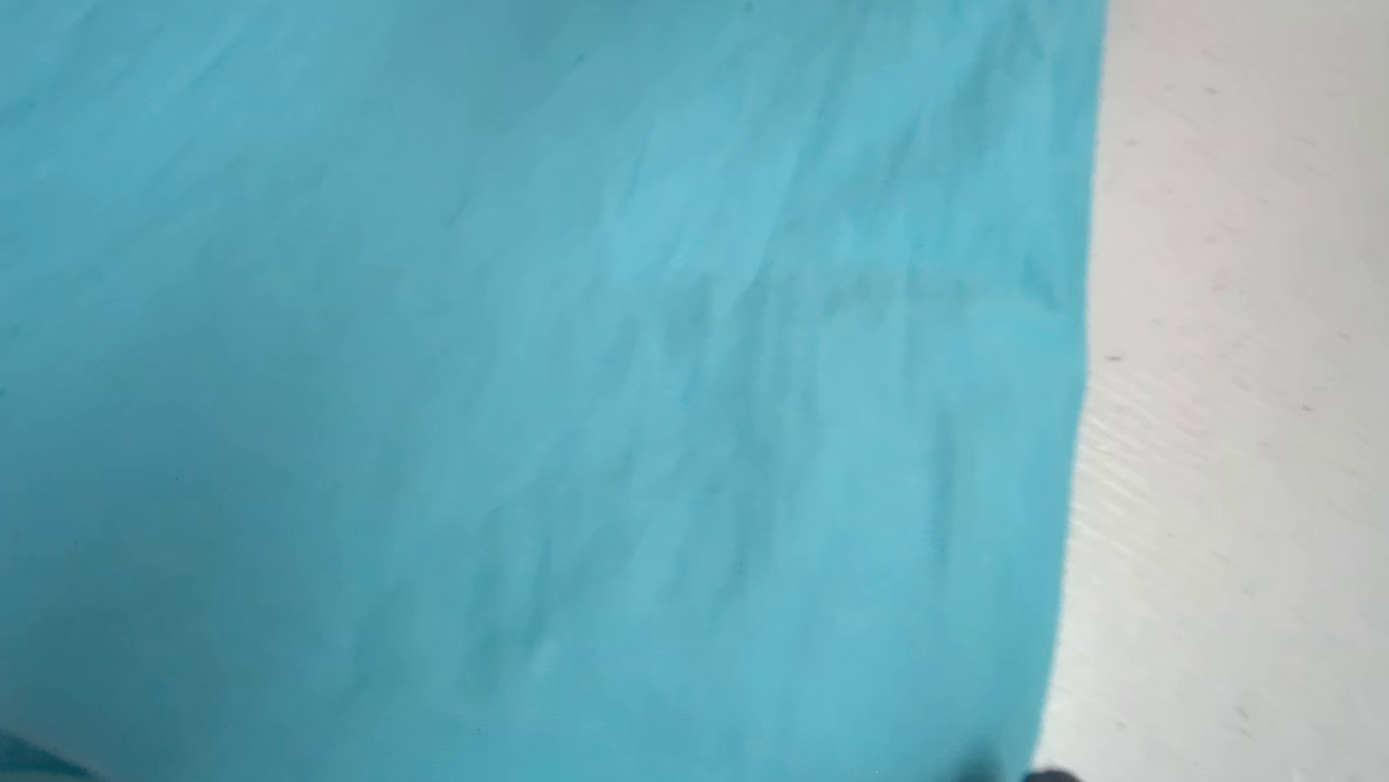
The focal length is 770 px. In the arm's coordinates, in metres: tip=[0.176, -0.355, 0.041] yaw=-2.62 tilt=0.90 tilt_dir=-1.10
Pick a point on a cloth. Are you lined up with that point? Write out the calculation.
Cloth: at (263, 229)
Spot straight below the gripper: (585, 775)
Error right in the image ≈ -0.048 m
Error up in the image ≈ 0.067 m
Image right, in the arm's axes = (cos(yaw), sin(yaw)) = (cos(-2.62), sin(-2.62)) = (-0.867, -0.498)
Image up, in the arm's axes = (-sin(yaw), cos(yaw)) = (0.498, -0.867)
Move = error right × image right + error up × image up = -0.048 × (-0.867, -0.498) + 0.067 × (0.498, -0.867) = (0.075, -0.034) m
Target = tip + move = (0.176, -0.355) + (0.075, -0.034) = (0.251, -0.389) m
Distance to move = √(0.075² + (-0.034)²) = 0.082 m
Lined up (within 0.02 m)? 0.082 ≥ 0.02, so no
